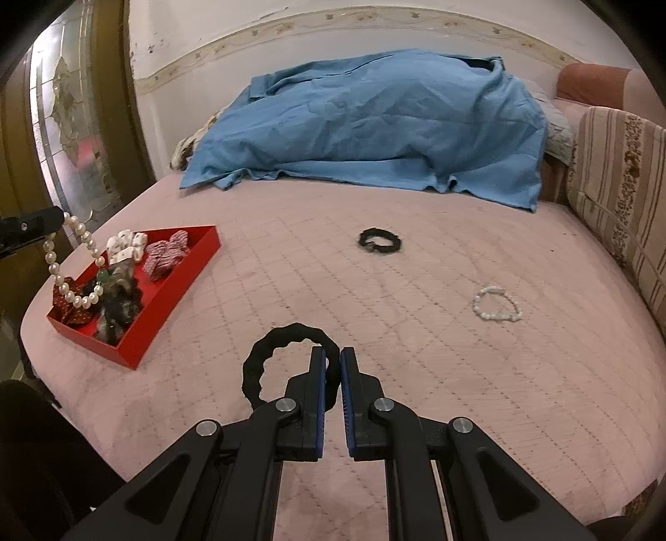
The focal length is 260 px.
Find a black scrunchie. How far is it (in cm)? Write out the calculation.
Position in the image: (373, 232)
Edge pixels: (359, 236), (401, 244)
Span in the image = sqrt((401 - 359)^2 + (244 - 236)^2) = 43 px
Actual span: about 5.9 cm
Depth = focal length * actual span / span in the image = 260 * 5.9 / 43 = 35.7 cm
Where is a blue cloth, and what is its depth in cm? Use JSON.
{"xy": [412, 119], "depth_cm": 46.0}
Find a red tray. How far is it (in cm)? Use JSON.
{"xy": [160, 297], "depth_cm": 24.1}
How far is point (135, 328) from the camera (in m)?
0.201
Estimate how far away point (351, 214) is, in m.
0.414
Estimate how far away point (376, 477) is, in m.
0.132
